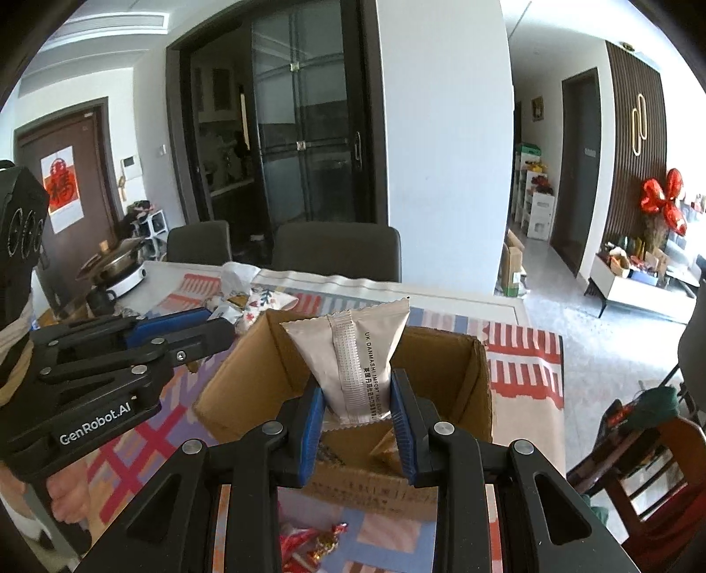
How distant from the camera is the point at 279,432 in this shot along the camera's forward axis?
0.072m

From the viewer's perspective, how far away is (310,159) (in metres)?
1.361

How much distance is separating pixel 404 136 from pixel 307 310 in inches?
38.52

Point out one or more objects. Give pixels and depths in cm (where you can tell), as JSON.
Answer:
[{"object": "box floor", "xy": [353, 444], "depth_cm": 29.6}, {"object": "grey-white snack pouch", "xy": [351, 352], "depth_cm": 10.4}, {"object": "pot", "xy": [117, 269]}]

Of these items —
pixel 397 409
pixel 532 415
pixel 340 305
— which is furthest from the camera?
pixel 340 305

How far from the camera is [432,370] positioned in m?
0.271

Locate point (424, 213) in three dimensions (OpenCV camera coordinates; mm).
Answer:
(325, -437, 1244)

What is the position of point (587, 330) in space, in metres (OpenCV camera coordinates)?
(1.651, 0.196, 1.421)

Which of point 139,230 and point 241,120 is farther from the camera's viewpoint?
point 241,120

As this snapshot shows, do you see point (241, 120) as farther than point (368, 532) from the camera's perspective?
Yes

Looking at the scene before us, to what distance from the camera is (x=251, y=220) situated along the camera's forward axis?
98.02 inches

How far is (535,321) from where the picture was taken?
5.216 ft

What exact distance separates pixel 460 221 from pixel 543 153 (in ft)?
9.668

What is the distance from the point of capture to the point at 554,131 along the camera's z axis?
85.03 inches

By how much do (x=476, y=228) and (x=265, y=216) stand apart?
127.3cm

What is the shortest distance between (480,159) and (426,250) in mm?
543

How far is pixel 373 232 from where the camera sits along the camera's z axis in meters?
0.667

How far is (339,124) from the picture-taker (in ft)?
3.930
